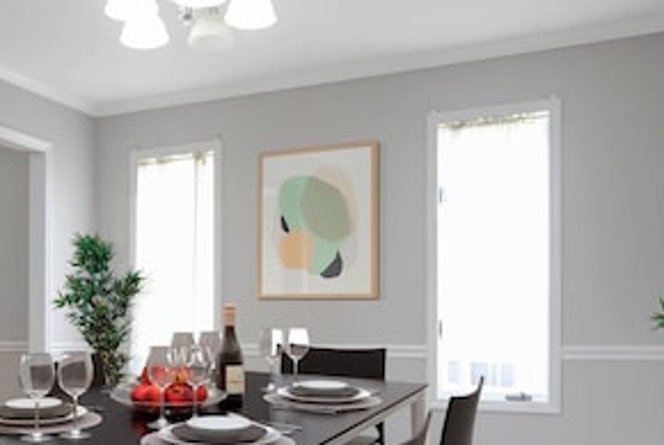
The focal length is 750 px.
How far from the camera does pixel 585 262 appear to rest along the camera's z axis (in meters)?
4.25

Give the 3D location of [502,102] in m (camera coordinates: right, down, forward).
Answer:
(0.89, -0.63, 4.49)

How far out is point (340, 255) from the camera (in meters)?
4.62

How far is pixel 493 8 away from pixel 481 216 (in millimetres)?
1082

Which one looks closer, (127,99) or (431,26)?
(431,26)

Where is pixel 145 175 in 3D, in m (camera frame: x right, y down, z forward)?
(-1.30, -0.33, 5.14)

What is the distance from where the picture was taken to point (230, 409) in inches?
75.7

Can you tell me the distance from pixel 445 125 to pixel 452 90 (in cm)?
19

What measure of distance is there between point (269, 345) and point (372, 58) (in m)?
2.56

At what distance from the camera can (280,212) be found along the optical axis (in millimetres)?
4767

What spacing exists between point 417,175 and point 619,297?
4.02ft

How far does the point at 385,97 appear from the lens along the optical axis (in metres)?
4.68

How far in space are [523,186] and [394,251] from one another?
75cm

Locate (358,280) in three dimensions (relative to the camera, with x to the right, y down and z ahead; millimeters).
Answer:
(142, 356, 4562)

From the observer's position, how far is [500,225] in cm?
441

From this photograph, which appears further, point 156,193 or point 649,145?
point 156,193

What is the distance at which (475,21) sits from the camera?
13.7 ft

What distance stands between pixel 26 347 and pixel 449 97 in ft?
10.3

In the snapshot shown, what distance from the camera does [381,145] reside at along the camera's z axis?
4.65m

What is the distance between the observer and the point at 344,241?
15.2 feet

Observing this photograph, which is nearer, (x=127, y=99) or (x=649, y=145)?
(x=649, y=145)
